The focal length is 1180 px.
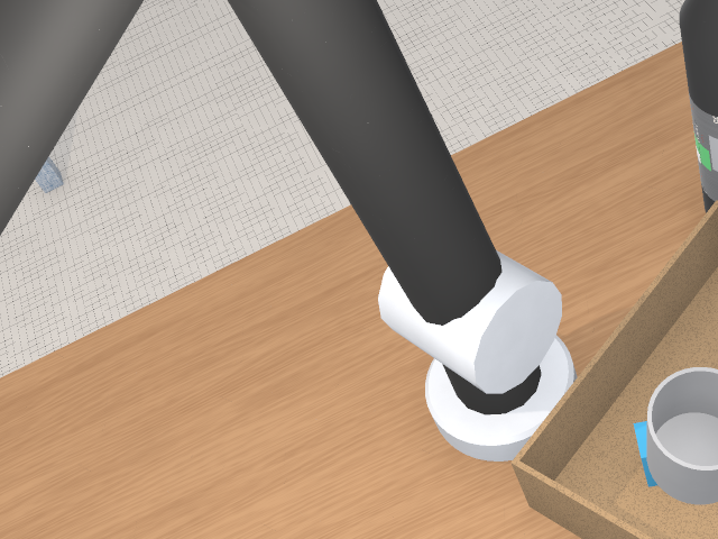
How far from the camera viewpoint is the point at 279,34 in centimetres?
67.3

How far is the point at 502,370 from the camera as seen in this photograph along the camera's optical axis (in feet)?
3.052

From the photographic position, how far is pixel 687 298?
1.054 meters

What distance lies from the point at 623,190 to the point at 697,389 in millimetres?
336

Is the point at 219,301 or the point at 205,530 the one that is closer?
the point at 205,530

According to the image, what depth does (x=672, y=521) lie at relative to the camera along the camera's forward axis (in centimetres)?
94.3

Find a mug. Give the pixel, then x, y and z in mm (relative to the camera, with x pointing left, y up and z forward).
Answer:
[702, 431], at (-265, -125, 921)

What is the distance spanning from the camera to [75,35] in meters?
0.586

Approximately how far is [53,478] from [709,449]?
626 millimetres

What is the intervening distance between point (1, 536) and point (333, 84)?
2.162 ft

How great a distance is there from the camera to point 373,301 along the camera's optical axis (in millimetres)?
1179

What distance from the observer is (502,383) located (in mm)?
939

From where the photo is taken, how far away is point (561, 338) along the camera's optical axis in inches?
42.69

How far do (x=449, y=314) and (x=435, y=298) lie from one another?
2.5cm

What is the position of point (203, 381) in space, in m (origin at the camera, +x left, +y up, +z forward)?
(0.156, -0.112, 1.182)

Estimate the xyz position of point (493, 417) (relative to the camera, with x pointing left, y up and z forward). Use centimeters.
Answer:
(-11.4, -12.6, 101.3)
